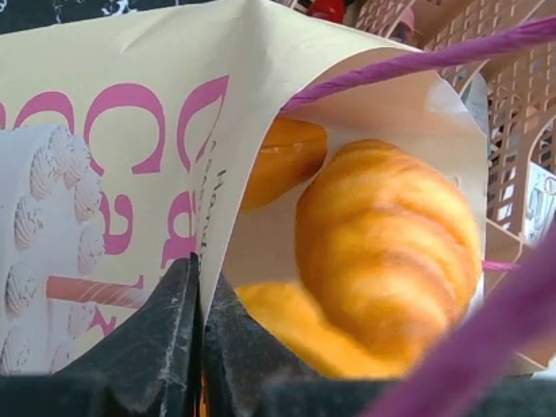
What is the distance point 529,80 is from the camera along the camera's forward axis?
0.59m

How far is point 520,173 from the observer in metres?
0.53

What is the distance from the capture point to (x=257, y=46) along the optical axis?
0.17 meters

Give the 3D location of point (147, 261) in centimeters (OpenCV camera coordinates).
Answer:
(-3.7, 1.5, 16.4)

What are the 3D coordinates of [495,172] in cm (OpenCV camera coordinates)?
(19.4, -3.3, 55.1)

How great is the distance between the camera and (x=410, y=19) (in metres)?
0.60

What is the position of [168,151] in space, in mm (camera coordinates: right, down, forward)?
(-33, -17, 173)

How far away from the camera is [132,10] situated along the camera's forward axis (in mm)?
500

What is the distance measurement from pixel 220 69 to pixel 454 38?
1.482ft

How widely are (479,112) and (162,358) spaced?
57.9 centimetres

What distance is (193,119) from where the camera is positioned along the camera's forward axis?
0.17m

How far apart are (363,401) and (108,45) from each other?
0.18 meters

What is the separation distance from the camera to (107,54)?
0.637ft

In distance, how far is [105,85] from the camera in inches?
7.46

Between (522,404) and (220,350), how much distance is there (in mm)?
60

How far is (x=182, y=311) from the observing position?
0.349 ft
